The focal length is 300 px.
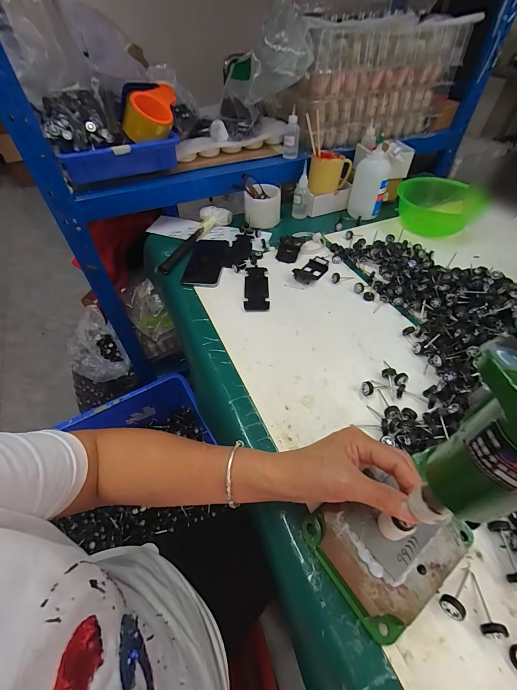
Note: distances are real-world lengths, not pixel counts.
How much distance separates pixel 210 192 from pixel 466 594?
0.821m

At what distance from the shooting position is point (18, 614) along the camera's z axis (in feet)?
0.556

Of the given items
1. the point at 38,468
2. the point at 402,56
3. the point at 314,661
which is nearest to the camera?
the point at 38,468

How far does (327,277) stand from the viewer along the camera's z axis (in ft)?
2.024

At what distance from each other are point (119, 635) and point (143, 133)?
787 millimetres

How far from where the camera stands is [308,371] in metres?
0.466

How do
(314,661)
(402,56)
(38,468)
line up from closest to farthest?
(38,468), (314,661), (402,56)

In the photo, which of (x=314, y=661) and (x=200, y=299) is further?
(x=200, y=299)

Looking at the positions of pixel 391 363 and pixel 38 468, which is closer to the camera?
pixel 38 468

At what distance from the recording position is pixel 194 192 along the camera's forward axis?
720 mm

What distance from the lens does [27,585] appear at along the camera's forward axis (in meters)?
0.183

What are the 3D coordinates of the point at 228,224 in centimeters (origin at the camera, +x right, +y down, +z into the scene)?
(-7.7, -30.5, 76.4)

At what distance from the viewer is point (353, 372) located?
0.466m

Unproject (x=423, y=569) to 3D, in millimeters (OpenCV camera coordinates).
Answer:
(155, 209, 282)

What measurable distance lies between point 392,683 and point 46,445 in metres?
0.369

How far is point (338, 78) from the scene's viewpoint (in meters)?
0.696

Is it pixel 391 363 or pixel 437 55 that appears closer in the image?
pixel 391 363

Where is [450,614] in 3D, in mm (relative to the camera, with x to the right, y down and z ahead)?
(179, 251, 281)

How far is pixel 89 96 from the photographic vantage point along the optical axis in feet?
1.980

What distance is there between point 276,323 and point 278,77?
0.568 metres

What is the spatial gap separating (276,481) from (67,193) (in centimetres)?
69.3

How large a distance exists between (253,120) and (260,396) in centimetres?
71.9

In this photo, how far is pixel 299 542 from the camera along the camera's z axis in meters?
0.322
